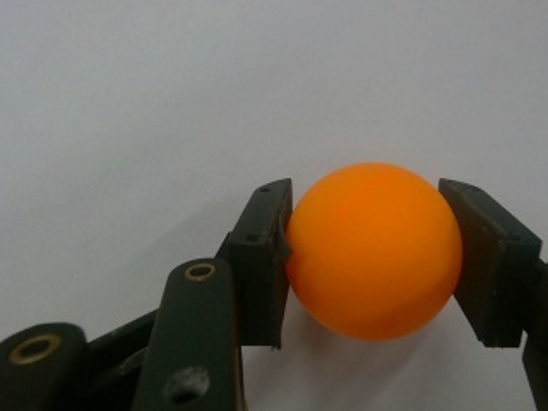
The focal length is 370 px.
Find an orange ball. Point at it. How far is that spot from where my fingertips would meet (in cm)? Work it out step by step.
Where the fingertips would meet: at (358, 230), depth ~ 11.4 cm
Orange ball: at (374, 235), depth ~ 8.0 cm
Ahead = object depth - fingertip depth = 8.0 - 11.4 = -3.4 cm
Right of the fingertips ~ 0.0 cm
Down from the fingertips ~ -0.1 cm
Total distance = sqrt(ahead**2 + right**2 + down**2) = sqrt((-3.4)**2 + 0.0**2 + (-0.1)**2) = 3.4 cm
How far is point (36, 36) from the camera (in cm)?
15.2
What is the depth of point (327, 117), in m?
0.145
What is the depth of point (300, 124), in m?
0.143
